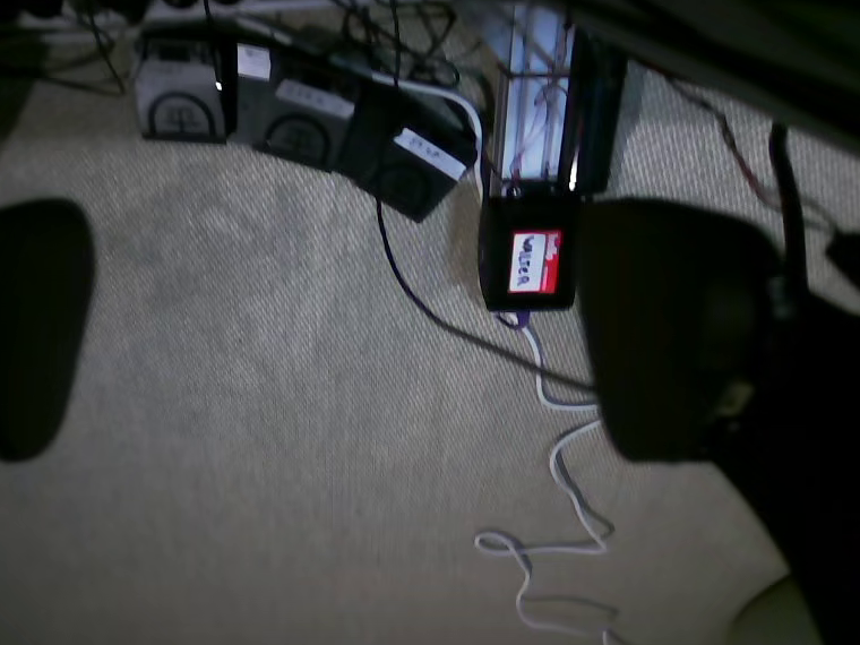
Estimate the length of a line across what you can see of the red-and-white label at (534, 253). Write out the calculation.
Actual size ≈ 6.7 cm
Edges: (532, 292), (536, 231)
Size in the image = sqrt((536 - 532)^2 + (292 - 231)^2) = 61 px
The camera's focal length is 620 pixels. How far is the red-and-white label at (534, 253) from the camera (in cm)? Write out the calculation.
Depth = focal length * actual size / size in the image = 620 * 6.7 / 61 = 68.1 cm
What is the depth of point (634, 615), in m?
1.142
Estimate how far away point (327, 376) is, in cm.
87.8
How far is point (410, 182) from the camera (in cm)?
65.8
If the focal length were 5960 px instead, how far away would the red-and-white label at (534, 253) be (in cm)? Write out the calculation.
Depth = focal length * actual size / size in the image = 5960 * 6.7 / 61 = 654.6 cm
